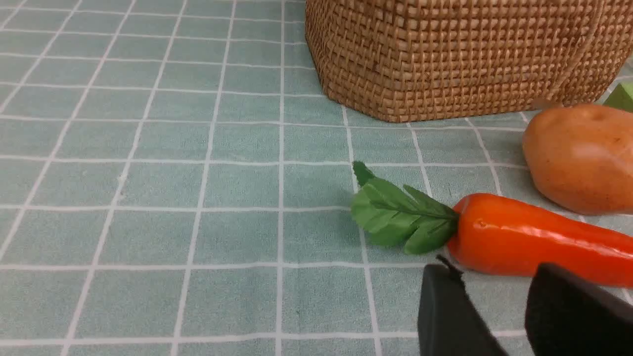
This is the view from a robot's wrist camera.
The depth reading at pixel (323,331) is 0.222 m.
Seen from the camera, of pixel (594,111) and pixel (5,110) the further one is pixel (5,110).
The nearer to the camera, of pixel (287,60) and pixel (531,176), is pixel (531,176).
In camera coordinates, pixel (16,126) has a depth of 0.304 m.
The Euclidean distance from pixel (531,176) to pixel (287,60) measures 0.219 m.
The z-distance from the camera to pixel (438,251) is 0.260 m.
